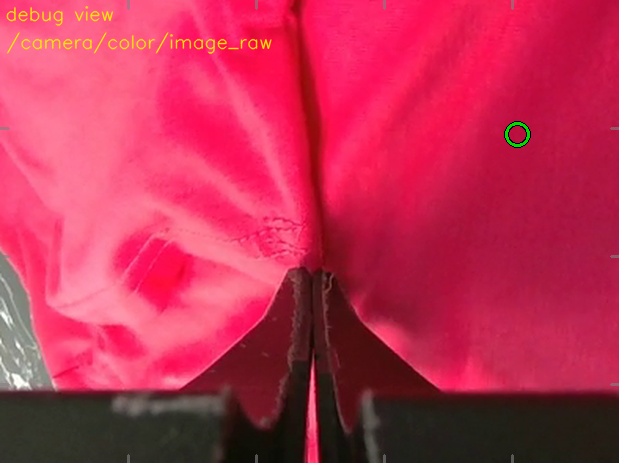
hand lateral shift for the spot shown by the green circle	0.04 meters right.
